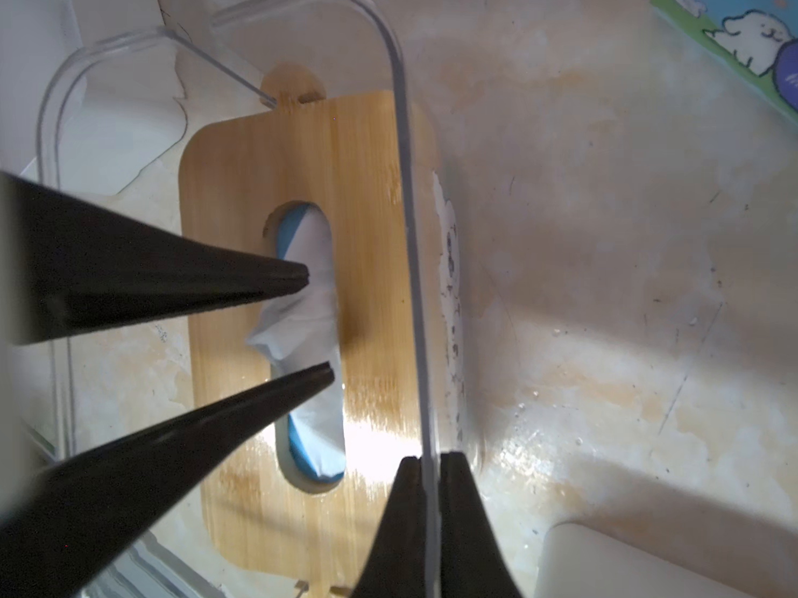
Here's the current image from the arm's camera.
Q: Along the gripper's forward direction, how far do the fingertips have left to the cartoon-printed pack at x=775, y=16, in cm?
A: 5.9 cm.
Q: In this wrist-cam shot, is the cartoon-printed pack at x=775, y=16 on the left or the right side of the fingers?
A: Right.
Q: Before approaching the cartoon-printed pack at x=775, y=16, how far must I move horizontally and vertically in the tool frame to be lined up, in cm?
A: Right 9.6 cm, then up 10.4 cm.
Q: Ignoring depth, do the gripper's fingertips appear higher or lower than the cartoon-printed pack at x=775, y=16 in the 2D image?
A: Lower.
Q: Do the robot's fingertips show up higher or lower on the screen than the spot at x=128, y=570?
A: Higher.
